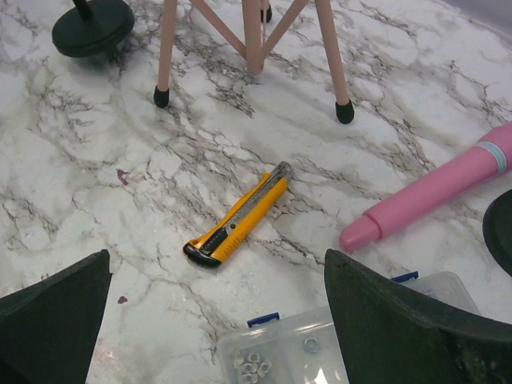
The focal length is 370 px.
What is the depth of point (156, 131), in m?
0.453
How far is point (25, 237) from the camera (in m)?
0.402
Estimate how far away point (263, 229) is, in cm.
37.5
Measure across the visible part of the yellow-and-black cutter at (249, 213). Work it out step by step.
True size ≈ 13.7 cm
Edge pixels: (194, 262), (292, 175)
Apparent size = √((292 - 194)² + (262 - 175)²) = 131 px
